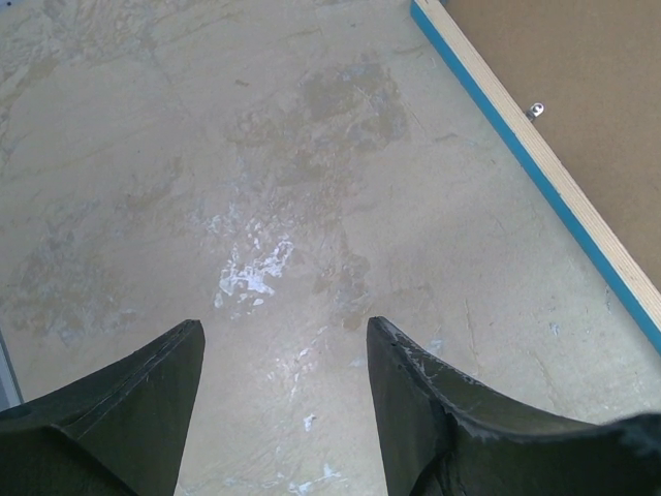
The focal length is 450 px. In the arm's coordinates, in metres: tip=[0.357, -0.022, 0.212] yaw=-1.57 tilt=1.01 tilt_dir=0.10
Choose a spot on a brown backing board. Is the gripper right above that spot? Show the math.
Brown backing board: at (628, 64)
Where the gripper would land: (339, 328)
Gap right in the image ~ 0.221 m
Gap up in the image ~ 0.194 m
Image right, in the arm's axes = (cos(yaw), sin(yaw)) = (cos(-1.57), sin(-1.57)) = (0.001, -1.000)
Image up, in the arm's axes = (-sin(yaw), cos(yaw)) = (1.000, 0.001)
Move = gap right * image right + gap up * image up = 0.221 * (0.001, -1.000) + 0.194 * (1.000, 0.001) = (0.194, -0.221) m
Goal = tip + move = (0.357, -0.022) + (0.194, -0.221) = (0.551, -0.243) m
Distance to move = sqrt(0.194**2 + (-0.221)**2) = 0.294 m
Lined up (within 0.02 m)? 0.294 >= 0.02, so no
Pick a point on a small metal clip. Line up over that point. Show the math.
Small metal clip: at (537, 109)
Where the gripper would land: (339, 328)
Gap right in the image ~ 0.153 m
Gap up in the image ~ 0.162 m
Image right, in the arm's axes = (cos(yaw), sin(yaw)) = (cos(-1.57), sin(-1.57)) = (0.001, -1.000)
Image up, in the arm's axes = (-sin(yaw), cos(yaw)) = (1.000, 0.001)
Move = gap right * image right + gap up * image up = 0.153 * (0.001, -1.000) + 0.162 * (1.000, 0.001) = (0.162, -0.153) m
Goal = tip + move = (0.357, -0.022) + (0.162, -0.153) = (0.519, -0.175) m
Distance to move = sqrt(0.162**2 + (-0.153)**2) = 0.223 m
Already lined up (within 0.02 m)? 0.223 >= 0.02, so no
